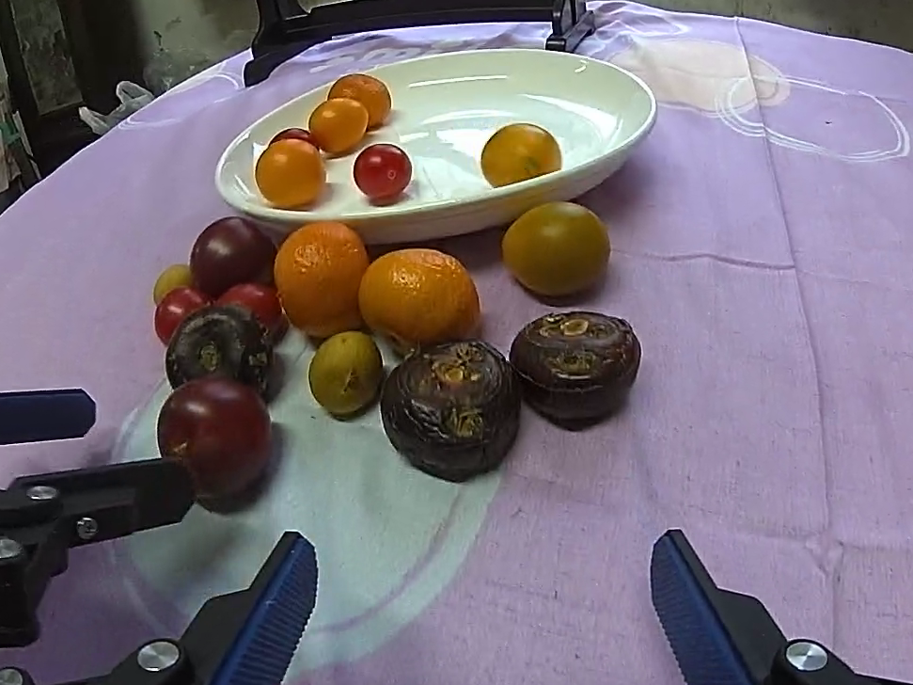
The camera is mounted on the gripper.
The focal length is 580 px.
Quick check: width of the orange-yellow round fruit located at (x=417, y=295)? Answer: 4.0 centimeters
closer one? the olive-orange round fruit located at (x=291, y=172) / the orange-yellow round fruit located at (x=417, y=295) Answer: the orange-yellow round fruit
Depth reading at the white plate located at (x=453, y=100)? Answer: 37.2 centimeters
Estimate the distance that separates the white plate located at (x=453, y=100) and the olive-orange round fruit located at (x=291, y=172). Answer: 15.7 centimeters
